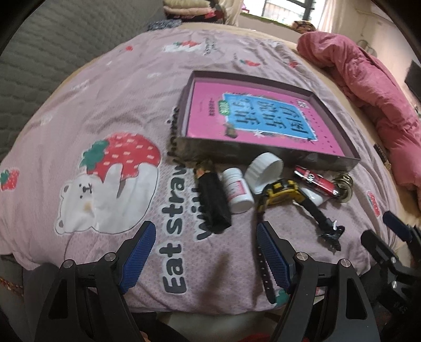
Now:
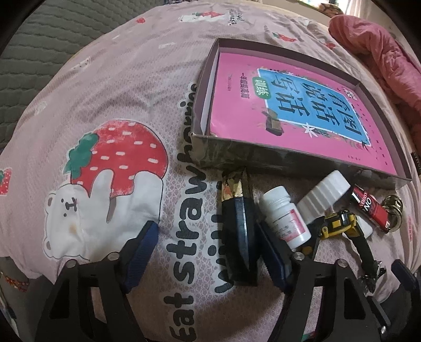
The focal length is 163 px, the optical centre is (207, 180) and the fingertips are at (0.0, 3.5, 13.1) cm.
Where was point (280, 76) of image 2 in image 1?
[240, 98]
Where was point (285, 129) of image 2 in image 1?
[239, 134]
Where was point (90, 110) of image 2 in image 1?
[97, 124]
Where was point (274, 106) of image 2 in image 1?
[232, 120]
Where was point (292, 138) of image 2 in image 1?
[243, 139]
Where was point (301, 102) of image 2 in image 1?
[254, 116]
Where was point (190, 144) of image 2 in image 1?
[175, 146]
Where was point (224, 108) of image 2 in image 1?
[197, 123]
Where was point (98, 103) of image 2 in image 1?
[104, 119]
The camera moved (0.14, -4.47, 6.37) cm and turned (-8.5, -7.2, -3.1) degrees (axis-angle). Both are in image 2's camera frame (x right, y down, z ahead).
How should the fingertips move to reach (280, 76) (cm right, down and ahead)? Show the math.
Match in image 1: (240, 98)
Lens distortion: too large to triangulate
Depth ≈ 18.2 cm
Right of the camera ≈ 10.4 cm
Down from the camera ≈ -14.9 cm
From the fingertips = (right, down, depth) - fingertips = (10.4, -14.9, 18.2) - (0.0, 3.5, 13.1) = (10.4, -18.4, 5.1) cm
Is that point where the fingertips would close? no
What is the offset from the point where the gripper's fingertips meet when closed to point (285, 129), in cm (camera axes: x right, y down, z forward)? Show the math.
Match in image 1: (239, 134)
Lens distortion: too large to triangulate
Depth ≈ 14.0 cm
Right of the camera ≈ 7.6 cm
Down from the camera ≈ -5.0 cm
From the fingertips = (right, down, depth) - fingertips = (7.6, -5.0, 14.0) - (0.0, 3.5, 13.1) = (7.6, -8.5, 0.9) cm
Is that point where the fingertips would close? no
